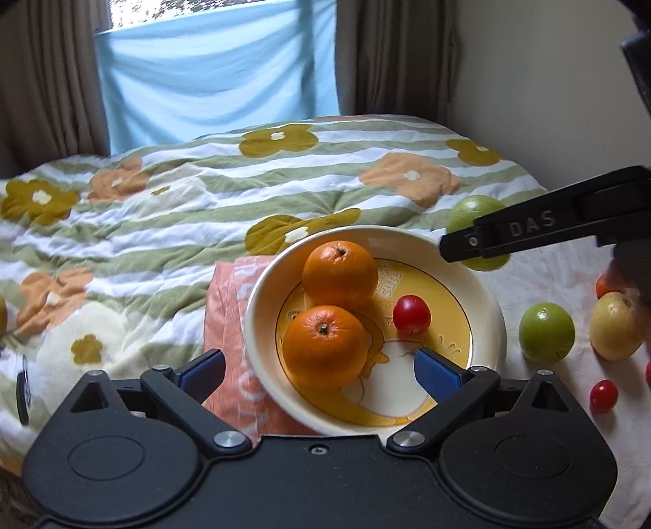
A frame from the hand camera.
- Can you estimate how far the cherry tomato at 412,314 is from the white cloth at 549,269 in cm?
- Around 22.4 cm.
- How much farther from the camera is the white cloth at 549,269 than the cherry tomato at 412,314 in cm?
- The white cloth at 549,269 sits 6.8 cm further back.
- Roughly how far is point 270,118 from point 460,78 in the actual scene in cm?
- The distance is about 95.2 cm.
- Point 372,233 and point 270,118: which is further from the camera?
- Point 270,118, it's more distant.
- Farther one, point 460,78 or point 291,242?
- Point 460,78 sits farther back.
